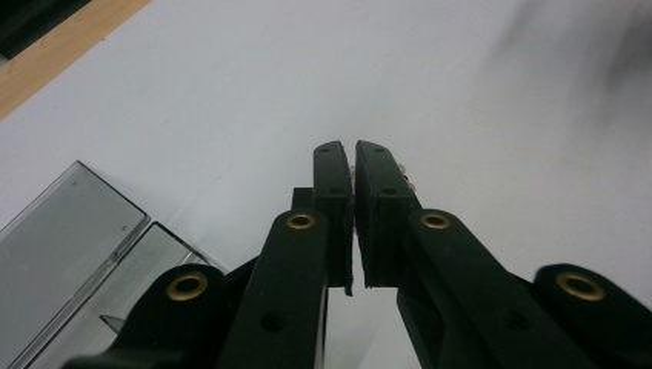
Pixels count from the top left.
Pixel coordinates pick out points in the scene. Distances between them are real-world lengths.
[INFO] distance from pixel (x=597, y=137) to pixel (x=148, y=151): 359 mm
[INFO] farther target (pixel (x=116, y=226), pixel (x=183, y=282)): pixel (x=116, y=226)
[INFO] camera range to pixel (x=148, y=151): 279 mm
